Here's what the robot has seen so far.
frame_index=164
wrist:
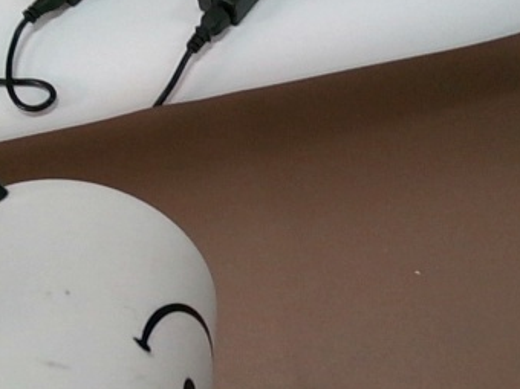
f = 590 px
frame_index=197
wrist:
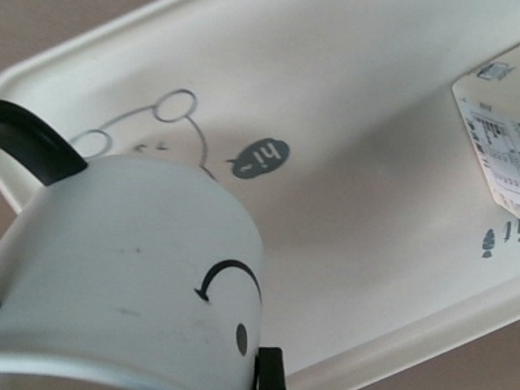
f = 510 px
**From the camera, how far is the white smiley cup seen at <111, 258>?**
I'd say 0.123 m.

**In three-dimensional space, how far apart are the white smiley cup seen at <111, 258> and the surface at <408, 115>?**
It's about 0.160 m.

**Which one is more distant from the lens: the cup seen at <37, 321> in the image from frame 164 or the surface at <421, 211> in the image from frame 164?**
The surface at <421, 211> in the image from frame 164 sits farther back.

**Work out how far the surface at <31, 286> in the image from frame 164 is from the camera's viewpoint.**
I'd say 0.123 m.

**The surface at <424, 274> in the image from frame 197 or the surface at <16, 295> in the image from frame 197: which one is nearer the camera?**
It's the surface at <16, 295> in the image from frame 197.

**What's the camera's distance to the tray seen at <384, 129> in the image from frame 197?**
Roughly 0.233 m.

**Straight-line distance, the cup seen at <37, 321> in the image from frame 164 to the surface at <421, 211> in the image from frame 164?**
roughly 0.393 m

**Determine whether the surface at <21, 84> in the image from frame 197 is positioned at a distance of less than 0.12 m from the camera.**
No

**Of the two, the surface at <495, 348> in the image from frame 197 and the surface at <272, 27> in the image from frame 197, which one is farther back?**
The surface at <495, 348> in the image from frame 197 is further.

